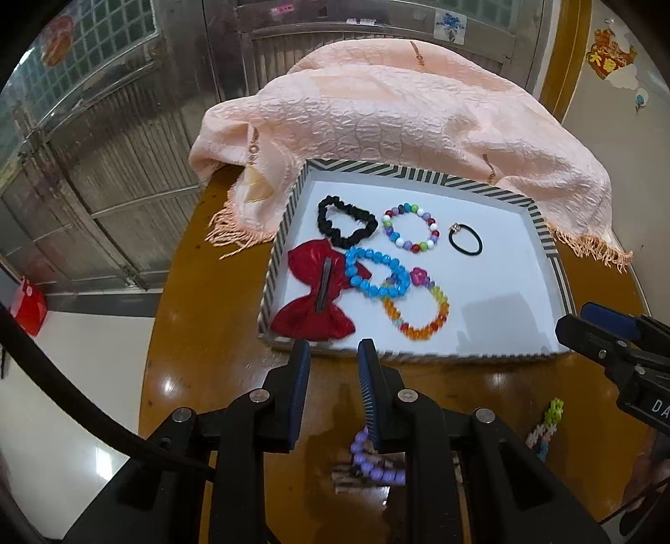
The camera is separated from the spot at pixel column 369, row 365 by 98 mm.
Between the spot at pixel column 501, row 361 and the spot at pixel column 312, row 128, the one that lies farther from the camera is the spot at pixel column 312, row 128.
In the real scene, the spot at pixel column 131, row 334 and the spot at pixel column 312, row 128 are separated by 1375 mm, point to point.
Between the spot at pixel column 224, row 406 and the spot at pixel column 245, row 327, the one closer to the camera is the spot at pixel column 224, row 406.
